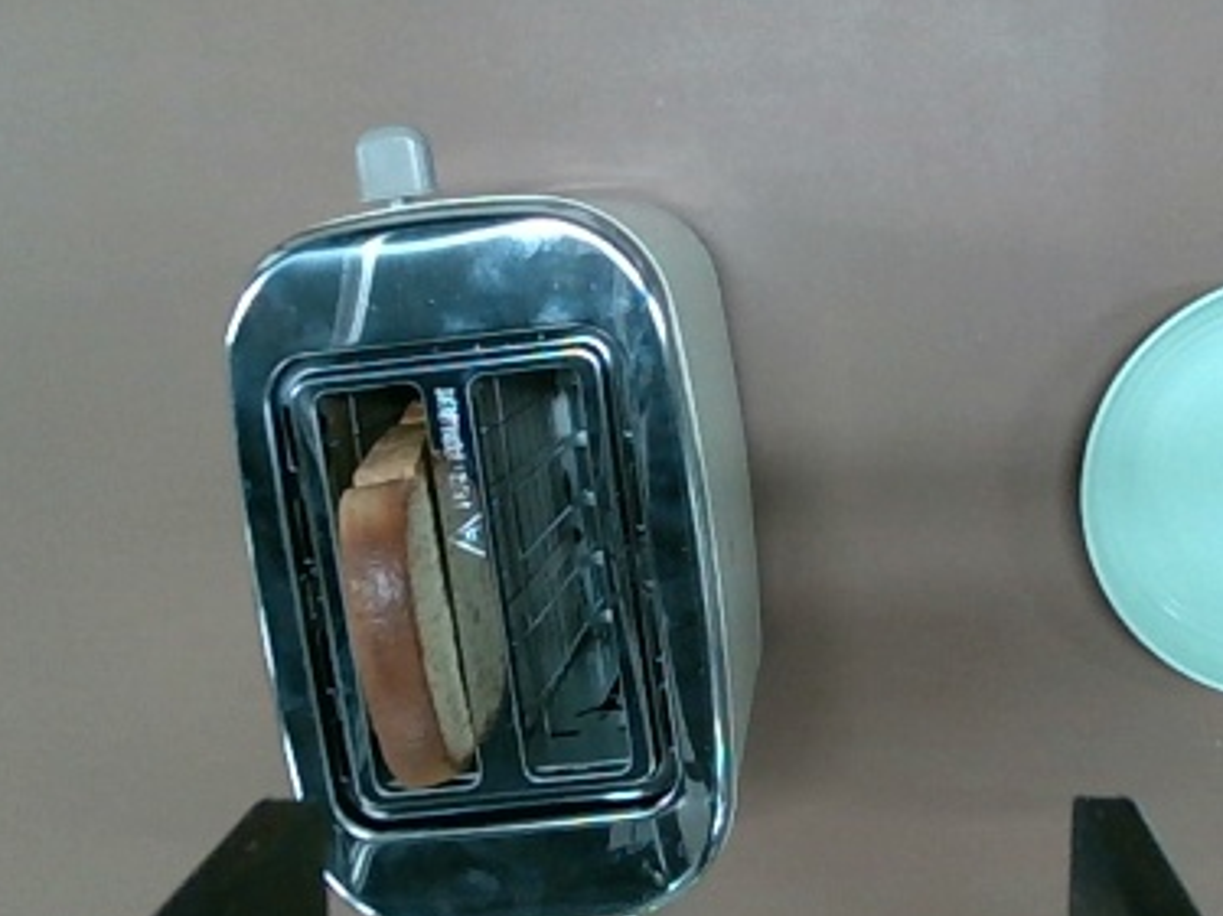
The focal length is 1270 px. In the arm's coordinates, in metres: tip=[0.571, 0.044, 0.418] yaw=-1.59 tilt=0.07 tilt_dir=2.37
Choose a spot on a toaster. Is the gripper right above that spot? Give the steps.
Toaster: at (497, 546)
Going straight down, the gripper lands at: (806, 352)
Error right in the image ≈ -0.099 m
Error up in the image ≈ -0.040 m
Image right, in the arm's axes = (cos(yaw), sin(yaw)) = (cos(-1.59), sin(-1.59)) = (-0.019, -1.000)
Image up, in the arm's axes = (-sin(yaw), cos(yaw)) = (1.000, -0.019)
Move = error right × image right + error up × image up = -0.099 × (-0.019, -1.000) + (-0.040) × (1.000, -0.019) = (-0.038, 0.100) m
Target = tip + move = (0.571, 0.044) + (-0.038, 0.100) = (0.533, 0.144) m
Length of the move = √((-0.038)² + 0.100²) = 0.107 m
Lined up (within 0.02 m)? 0.107 ≥ 0.02, so no
